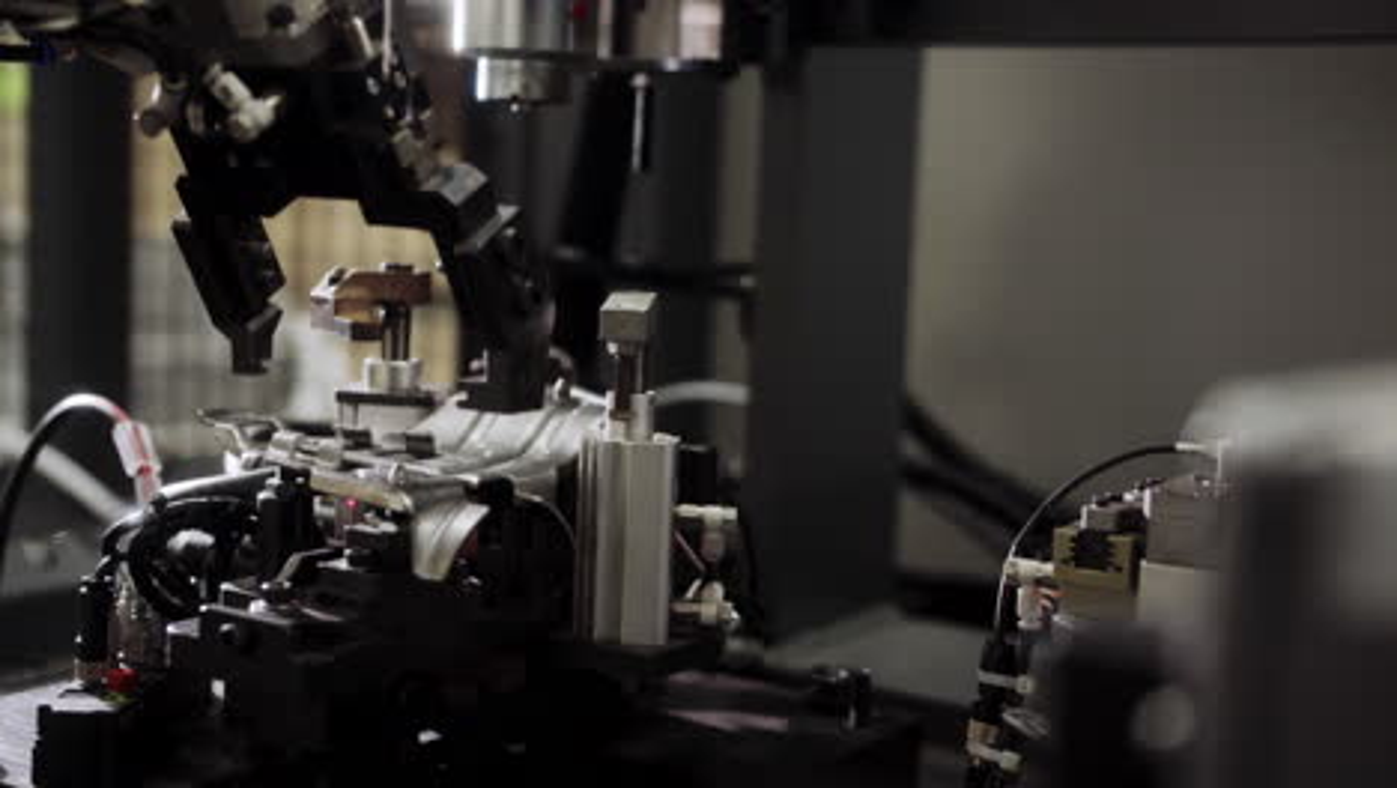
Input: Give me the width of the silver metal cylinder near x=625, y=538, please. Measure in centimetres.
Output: 4.6 centimetres
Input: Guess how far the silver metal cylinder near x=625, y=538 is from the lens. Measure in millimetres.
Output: Close to 1418 millimetres.
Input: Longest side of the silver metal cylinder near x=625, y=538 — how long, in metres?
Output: It's 0.100 metres long.
